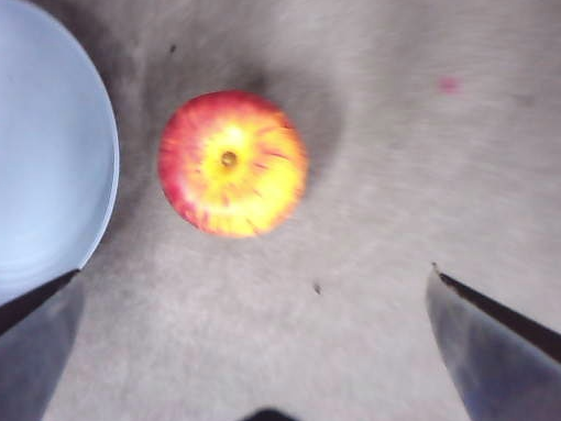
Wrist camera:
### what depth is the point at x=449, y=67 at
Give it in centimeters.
Maybe 27.2 centimeters.

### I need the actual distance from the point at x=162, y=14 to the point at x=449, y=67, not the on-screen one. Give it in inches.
Around 6.8 inches.

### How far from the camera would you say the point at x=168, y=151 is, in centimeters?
The depth is 23.5 centimeters.

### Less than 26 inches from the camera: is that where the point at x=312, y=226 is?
yes

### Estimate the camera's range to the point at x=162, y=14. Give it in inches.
11.7 inches, roughly.

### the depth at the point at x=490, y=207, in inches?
10.8 inches or so.

